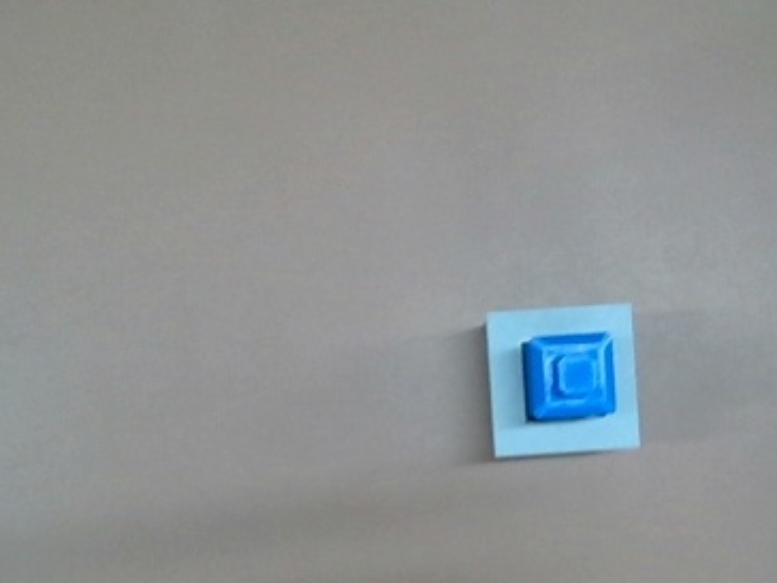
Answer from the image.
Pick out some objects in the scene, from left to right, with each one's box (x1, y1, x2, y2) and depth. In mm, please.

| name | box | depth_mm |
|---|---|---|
| light blue square block | [487, 303, 640, 459] | 514 |
| blue square block | [523, 331, 617, 421] | 486 |

